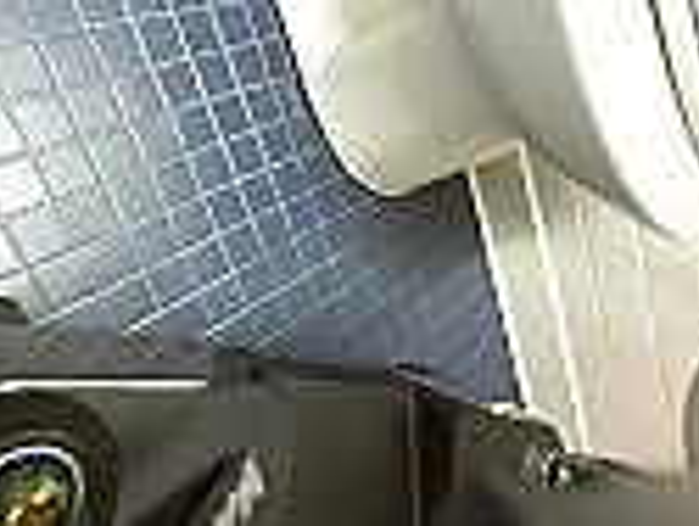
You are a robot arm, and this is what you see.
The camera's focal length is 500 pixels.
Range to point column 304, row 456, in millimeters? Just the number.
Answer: 406
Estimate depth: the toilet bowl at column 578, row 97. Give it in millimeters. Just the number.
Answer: 416
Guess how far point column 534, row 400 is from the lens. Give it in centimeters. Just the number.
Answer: 106.7
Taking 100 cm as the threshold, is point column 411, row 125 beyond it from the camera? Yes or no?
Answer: No.
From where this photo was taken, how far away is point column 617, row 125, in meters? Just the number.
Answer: 0.417
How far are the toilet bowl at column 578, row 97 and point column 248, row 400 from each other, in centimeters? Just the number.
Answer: 34.5
